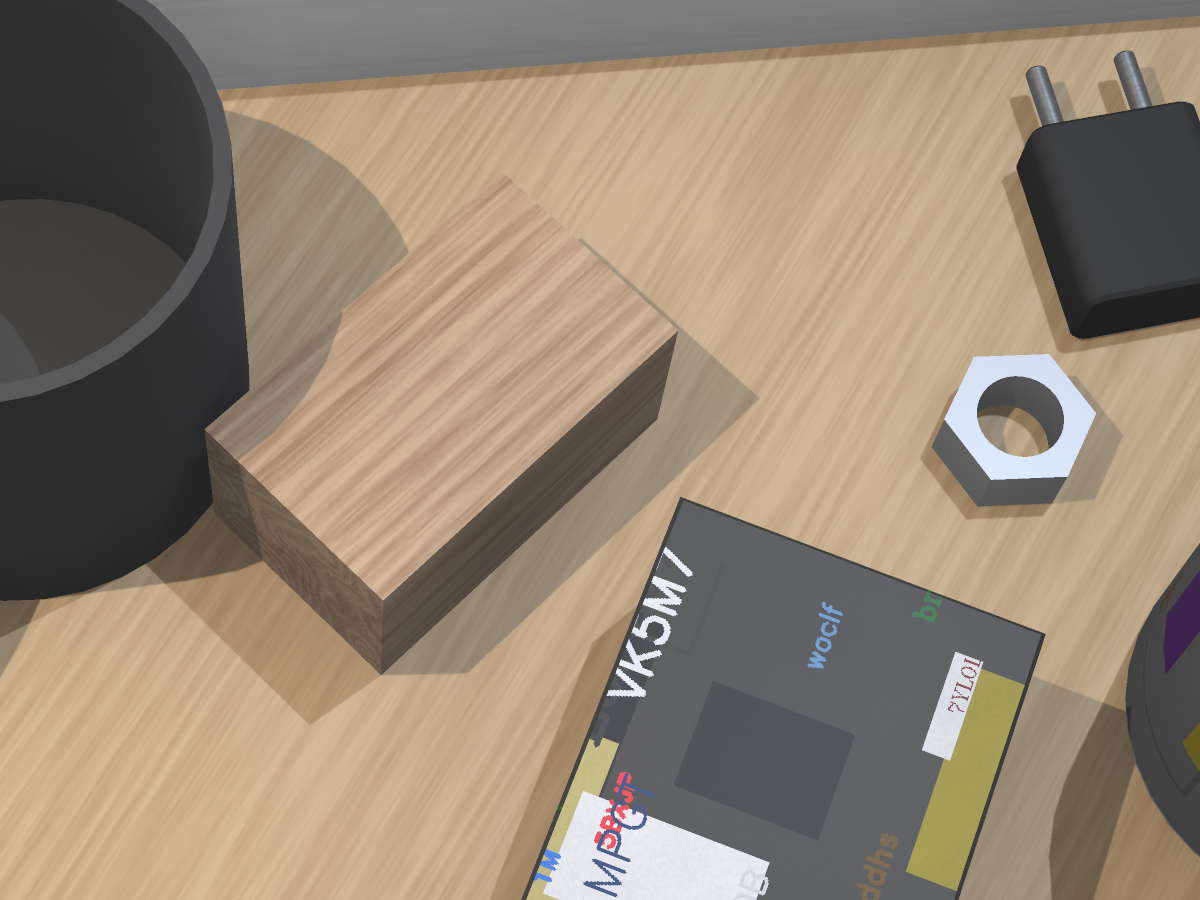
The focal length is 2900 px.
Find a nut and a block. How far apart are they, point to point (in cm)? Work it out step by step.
Nut: pixel (1031, 395), depth ≈ 56.1 cm
Block: pixel (439, 421), depth ≈ 51.4 cm
Difference across the image ≈ 11.2 cm
Depth difference = 56.1 − 51.4 = 4.7 cm
Distance = √(difference across the image² + depth difference²) = √(11.2² + 4.7²) = 12.1 cm
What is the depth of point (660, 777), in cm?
48.3
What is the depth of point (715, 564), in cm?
49.9
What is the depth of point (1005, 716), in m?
0.492
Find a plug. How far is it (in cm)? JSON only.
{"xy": [1117, 207], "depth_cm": 56.6}
